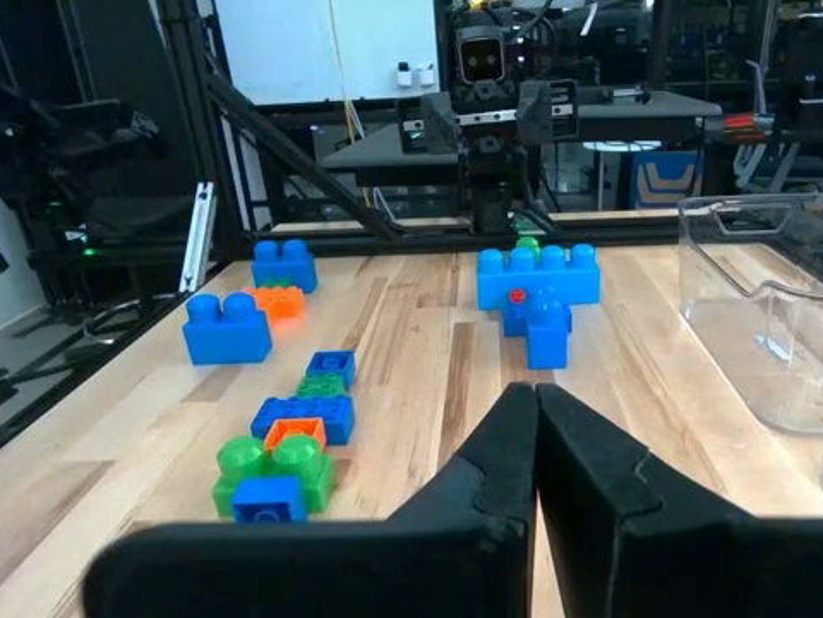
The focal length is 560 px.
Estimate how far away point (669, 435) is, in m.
0.385
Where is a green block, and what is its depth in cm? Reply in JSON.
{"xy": [323, 385], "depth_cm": 41.9}
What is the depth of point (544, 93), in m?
0.532
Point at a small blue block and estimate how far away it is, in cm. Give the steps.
Location: (227, 335)
Edges: (184, 330), (266, 326)
Apparent span = √((266 − 184)² + (330 − 326)²) = 82 px
Physical span ≈ 7.0 cm
Depth = focal length × physical span ÷ apparent span = 560 × 7.0 ÷ 82 = 47.8 cm
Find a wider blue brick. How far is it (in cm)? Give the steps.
Location: (283, 265)
Edges: (252, 266), (314, 266)
Apparent span = 314 − 252 = 62 px
Physical span ≈ 6.9 cm
Depth = focal length × physical span ÷ apparent span = 560 × 6.9 ÷ 62 = 62.3 cm
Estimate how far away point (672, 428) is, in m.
0.391
